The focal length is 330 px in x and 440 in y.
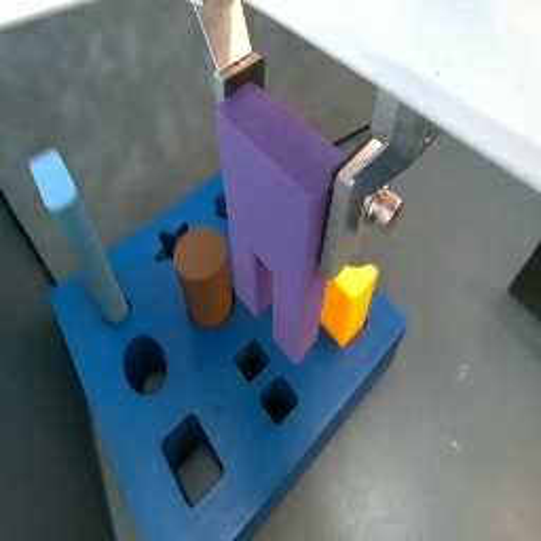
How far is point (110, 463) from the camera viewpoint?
0.277 metres

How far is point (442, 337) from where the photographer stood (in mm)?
326

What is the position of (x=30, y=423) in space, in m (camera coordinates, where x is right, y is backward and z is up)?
(-0.166, -0.233, -0.081)

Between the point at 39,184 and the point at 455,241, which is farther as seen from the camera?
the point at 455,241

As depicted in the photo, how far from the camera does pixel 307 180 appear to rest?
0.382 feet

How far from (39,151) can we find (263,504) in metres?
0.333

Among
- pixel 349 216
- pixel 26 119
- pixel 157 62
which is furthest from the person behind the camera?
pixel 157 62

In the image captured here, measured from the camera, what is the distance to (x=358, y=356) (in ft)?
0.865

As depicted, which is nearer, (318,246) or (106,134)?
(318,246)

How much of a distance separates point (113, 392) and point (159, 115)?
23.9cm

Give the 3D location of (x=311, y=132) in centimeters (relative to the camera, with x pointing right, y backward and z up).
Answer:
(1.8, -12.8, 4.1)

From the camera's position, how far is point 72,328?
11.10 inches

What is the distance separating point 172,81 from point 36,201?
0.175m

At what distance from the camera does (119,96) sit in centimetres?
36.0

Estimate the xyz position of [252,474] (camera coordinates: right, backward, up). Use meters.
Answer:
(-0.008, -0.223, -0.102)

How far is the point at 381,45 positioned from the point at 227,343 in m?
0.224

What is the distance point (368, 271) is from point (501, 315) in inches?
7.68

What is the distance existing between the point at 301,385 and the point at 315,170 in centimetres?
16.3

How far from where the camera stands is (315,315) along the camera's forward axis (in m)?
0.176

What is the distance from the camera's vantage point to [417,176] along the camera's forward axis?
44.2 centimetres

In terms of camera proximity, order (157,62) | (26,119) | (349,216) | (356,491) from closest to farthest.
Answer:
(349,216) → (356,491) → (26,119) → (157,62)

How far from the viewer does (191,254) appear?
25.3 centimetres

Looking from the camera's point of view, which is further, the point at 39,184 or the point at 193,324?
the point at 193,324
